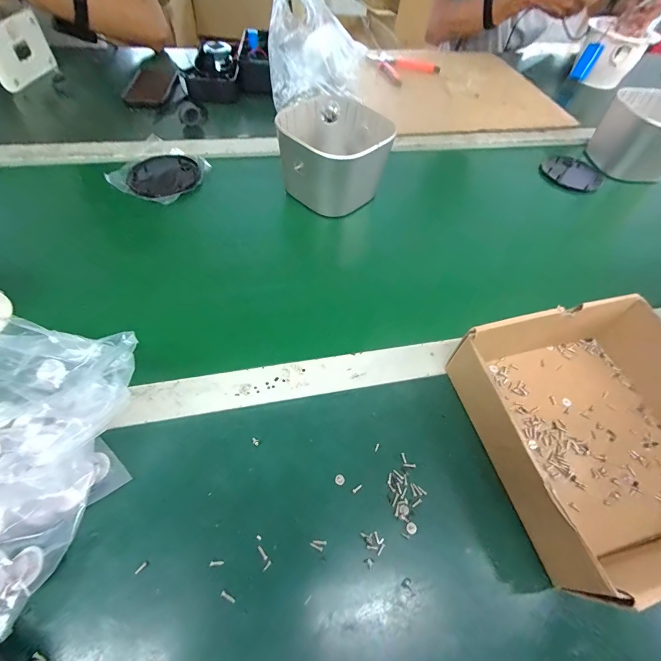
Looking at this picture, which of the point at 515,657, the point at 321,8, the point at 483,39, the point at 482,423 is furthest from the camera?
the point at 483,39

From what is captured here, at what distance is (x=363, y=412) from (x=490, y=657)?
0.19m

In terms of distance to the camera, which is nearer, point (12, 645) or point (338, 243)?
point (12, 645)

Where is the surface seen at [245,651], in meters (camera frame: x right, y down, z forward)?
(-0.058, 0.220, 0.229)

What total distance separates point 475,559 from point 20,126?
3.405 ft

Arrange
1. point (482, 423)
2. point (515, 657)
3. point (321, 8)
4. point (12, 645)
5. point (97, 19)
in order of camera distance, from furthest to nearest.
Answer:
point (97, 19) → point (321, 8) → point (482, 423) → point (515, 657) → point (12, 645)

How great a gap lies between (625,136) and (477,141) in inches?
9.36

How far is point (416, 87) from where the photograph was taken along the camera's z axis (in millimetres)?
709

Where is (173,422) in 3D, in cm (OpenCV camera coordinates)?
(-14.4, 8.5, 30.7)

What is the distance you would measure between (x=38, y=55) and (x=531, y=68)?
4.317ft

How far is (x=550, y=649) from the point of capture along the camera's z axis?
0.24 m

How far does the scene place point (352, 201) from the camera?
0.49 meters

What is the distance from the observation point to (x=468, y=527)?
10.92 inches

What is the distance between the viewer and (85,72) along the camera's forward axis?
70.4cm

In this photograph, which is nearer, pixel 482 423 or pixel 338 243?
pixel 482 423

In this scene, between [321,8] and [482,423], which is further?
[321,8]

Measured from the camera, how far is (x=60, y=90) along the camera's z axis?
67.3 cm

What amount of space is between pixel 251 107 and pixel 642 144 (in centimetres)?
71.2

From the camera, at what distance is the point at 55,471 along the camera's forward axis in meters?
0.26

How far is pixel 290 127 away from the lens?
0.47m

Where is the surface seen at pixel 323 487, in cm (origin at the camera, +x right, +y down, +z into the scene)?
(-0.6, 13.5, 28.8)

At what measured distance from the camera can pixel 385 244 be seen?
748mm

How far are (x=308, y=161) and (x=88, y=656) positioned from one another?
0.50 meters
